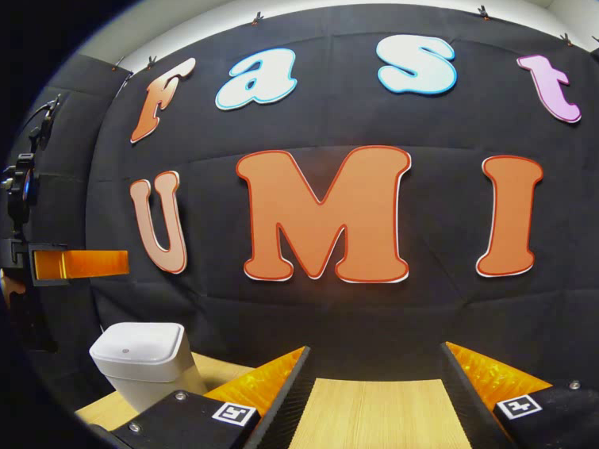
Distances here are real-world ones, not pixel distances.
Prompt: Estimate the distance that separates the point at (536, 382) and the point at (513, 178). No need to be exact.
Response: 523 mm

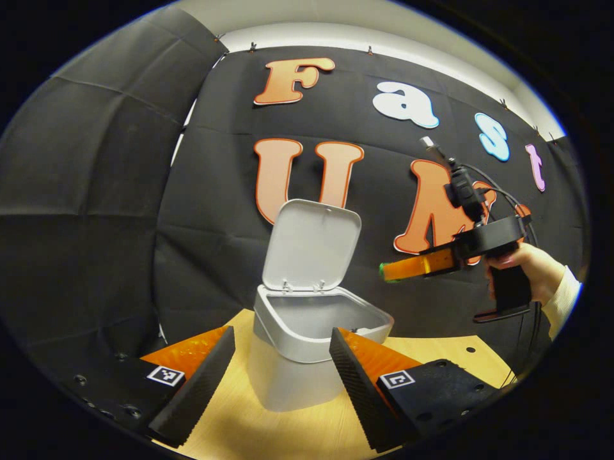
Prompt: Estimate the distance that separates the white desktop bin at (295, 376) and the point at (299, 122). No need to be exact.
Response: 745 mm

